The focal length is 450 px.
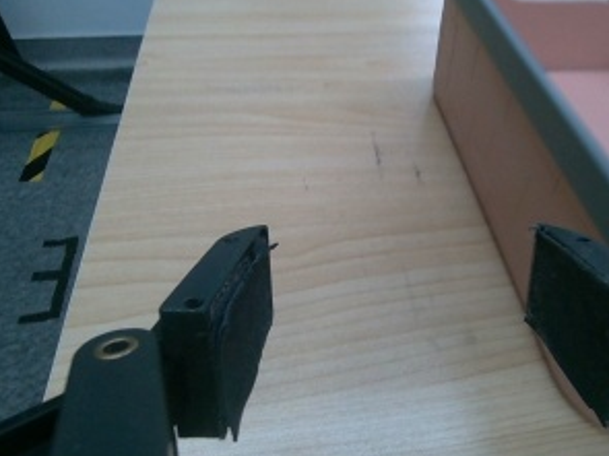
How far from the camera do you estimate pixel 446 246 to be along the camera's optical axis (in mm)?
216

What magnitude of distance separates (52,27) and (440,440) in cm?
155.2

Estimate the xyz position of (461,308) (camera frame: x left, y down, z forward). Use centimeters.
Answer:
(-7.0, 3.6, 19.3)

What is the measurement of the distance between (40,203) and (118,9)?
2.037 feet

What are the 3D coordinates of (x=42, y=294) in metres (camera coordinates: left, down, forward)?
(0.500, 0.128, 0.920)

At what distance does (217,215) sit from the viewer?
0.234 metres

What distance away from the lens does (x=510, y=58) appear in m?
0.168

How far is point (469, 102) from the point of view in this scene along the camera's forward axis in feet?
0.749

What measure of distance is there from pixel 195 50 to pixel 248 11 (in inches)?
2.82

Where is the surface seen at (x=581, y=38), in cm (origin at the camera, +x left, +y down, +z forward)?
(-19.4, -13.4, 29.4)

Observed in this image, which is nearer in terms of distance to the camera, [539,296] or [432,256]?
[539,296]

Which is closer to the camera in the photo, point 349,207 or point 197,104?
point 349,207

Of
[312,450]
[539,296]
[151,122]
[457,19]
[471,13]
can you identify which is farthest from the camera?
[151,122]

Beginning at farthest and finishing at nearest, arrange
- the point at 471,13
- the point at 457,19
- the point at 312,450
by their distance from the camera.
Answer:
the point at 457,19 > the point at 471,13 > the point at 312,450

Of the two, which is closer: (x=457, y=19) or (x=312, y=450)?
(x=312, y=450)

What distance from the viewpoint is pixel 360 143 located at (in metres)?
0.267

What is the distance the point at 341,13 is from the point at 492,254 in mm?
262

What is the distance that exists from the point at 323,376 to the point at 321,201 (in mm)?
95

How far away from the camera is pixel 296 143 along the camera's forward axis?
0.269m

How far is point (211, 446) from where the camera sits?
0.538ft

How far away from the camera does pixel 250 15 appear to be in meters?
0.374

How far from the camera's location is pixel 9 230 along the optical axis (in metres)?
1.029

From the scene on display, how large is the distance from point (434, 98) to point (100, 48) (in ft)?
4.522
